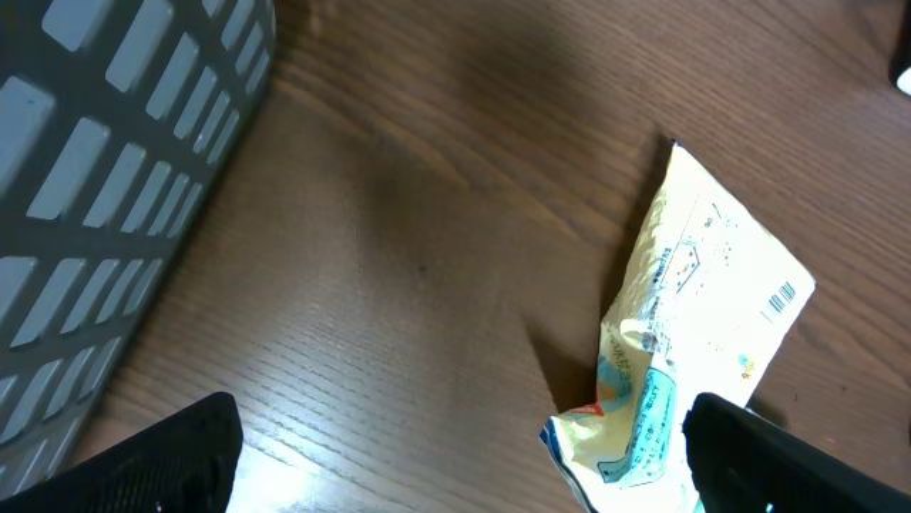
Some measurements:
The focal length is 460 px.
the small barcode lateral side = right
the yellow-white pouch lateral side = right
